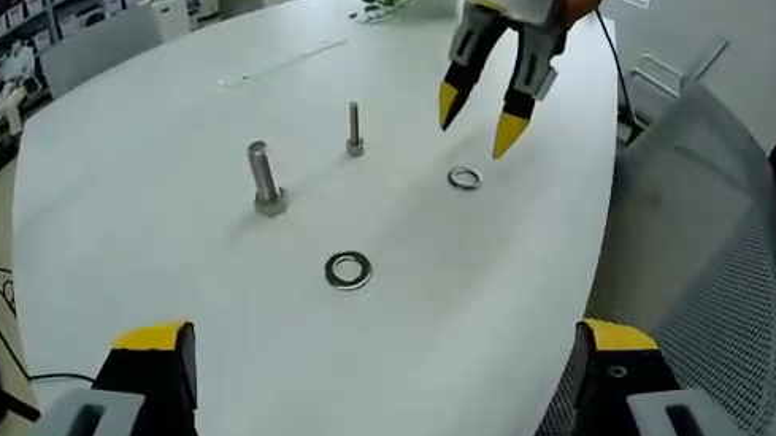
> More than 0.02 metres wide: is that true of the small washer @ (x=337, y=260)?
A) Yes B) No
A)
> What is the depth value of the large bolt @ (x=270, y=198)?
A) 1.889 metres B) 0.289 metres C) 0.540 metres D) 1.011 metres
B)
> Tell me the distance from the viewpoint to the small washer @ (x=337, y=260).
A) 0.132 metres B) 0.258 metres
B)
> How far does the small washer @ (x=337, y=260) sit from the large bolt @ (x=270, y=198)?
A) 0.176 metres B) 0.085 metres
B)
